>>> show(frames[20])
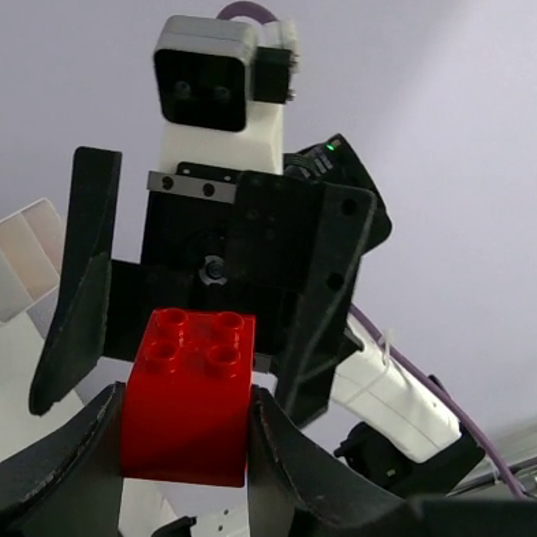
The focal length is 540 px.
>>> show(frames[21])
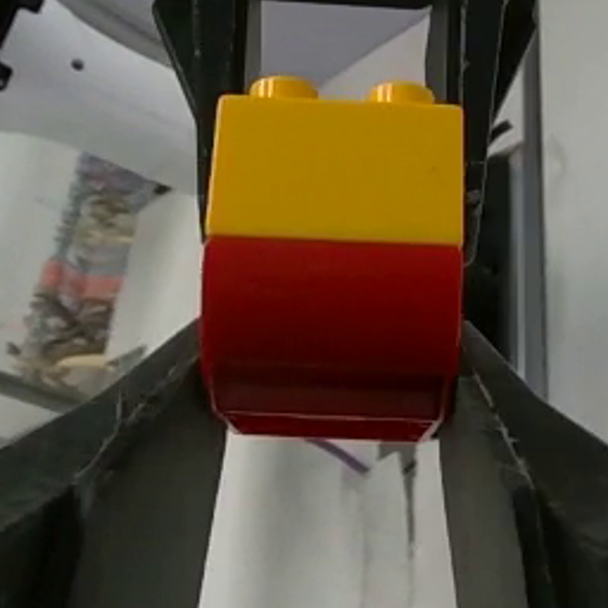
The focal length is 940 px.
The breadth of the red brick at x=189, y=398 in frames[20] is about 3cm.
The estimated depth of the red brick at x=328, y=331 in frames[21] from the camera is 11cm.
